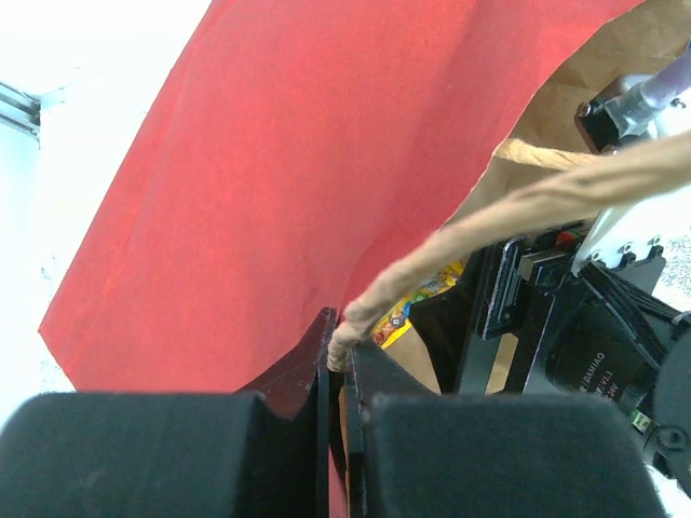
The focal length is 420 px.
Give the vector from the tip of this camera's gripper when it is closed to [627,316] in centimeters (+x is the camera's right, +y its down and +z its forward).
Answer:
(11.1, 0.1, 1.1)

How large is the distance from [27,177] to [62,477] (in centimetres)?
57.3

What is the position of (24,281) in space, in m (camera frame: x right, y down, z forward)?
(-0.346, 0.017, 0.441)

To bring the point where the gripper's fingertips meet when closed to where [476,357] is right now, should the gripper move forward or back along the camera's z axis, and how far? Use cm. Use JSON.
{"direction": "forward", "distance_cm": 4.7}

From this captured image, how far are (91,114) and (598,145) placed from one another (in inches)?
19.21

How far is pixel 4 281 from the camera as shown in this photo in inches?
17.31

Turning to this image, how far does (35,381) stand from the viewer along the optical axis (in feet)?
1.364

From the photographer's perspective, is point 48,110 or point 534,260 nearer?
point 534,260

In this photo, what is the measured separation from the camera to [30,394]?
0.415 m

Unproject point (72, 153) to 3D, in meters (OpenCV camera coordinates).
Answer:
(-0.298, -0.120, 0.447)

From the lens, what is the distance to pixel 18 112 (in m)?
0.481

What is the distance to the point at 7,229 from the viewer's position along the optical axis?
0.454 metres

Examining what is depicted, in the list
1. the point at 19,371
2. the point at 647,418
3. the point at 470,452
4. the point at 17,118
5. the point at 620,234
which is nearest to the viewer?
the point at 470,452

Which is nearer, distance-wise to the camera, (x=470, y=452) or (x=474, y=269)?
(x=470, y=452)

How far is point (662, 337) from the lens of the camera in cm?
15.3

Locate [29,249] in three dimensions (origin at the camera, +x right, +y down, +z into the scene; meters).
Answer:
(-0.345, -0.017, 0.447)

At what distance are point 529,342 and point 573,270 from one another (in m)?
0.036

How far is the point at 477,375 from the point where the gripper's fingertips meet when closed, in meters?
0.092

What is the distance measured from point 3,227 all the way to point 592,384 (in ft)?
1.841

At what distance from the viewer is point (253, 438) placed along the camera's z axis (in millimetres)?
36

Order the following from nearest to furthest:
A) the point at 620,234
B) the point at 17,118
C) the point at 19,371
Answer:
the point at 620,234, the point at 19,371, the point at 17,118

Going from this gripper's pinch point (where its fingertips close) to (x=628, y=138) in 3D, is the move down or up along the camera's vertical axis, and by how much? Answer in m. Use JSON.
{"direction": "up", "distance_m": 0.064}

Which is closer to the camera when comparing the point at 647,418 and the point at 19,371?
the point at 647,418

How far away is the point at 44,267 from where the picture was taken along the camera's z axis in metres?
0.434

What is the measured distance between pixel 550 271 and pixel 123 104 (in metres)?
0.453

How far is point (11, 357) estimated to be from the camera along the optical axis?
425mm

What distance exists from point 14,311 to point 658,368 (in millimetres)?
544
